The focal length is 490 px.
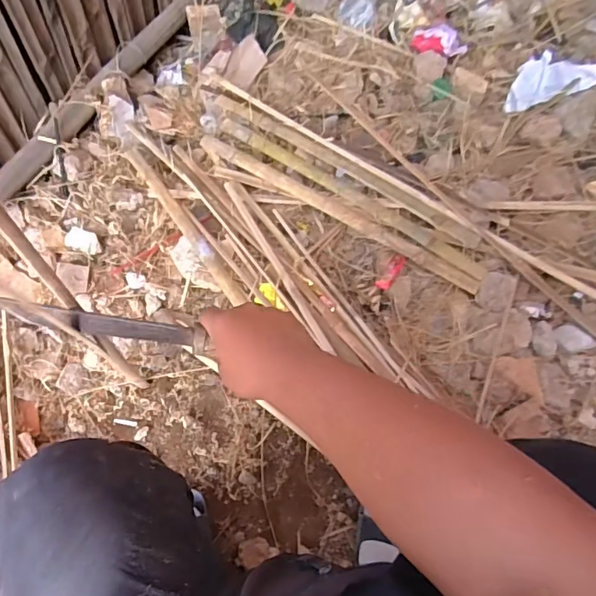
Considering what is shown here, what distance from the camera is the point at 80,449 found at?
38.9 centimetres

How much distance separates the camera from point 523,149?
1085 millimetres

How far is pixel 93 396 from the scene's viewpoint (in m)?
0.785

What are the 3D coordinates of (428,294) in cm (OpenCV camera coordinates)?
(22.1, 0.5, 94.1)

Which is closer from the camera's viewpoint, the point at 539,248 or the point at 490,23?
the point at 539,248

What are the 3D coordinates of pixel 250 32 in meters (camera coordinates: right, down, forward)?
(-0.115, -0.541, 1.151)

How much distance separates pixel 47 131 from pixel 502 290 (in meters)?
0.858

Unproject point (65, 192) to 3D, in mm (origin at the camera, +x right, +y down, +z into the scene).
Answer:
(-432, -190, 896)

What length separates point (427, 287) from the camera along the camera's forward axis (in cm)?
94.4

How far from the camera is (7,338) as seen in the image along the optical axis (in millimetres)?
753

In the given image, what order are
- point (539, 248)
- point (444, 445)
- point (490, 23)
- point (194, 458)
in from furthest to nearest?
point (490, 23), point (539, 248), point (194, 458), point (444, 445)

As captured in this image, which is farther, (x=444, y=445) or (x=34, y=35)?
(x=34, y=35)

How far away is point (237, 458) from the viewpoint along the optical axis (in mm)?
783

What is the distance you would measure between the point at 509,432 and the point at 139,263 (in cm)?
66.7

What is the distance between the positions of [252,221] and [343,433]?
0.642 m

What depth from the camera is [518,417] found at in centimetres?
83.0

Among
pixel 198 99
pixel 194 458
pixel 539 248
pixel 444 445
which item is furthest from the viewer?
pixel 198 99

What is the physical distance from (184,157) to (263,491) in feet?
2.104

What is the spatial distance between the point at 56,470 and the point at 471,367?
714 millimetres

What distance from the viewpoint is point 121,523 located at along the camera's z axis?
1.178 ft

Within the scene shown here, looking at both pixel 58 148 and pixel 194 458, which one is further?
pixel 58 148

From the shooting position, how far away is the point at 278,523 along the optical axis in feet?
2.449

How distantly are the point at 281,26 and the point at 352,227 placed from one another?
50.1cm
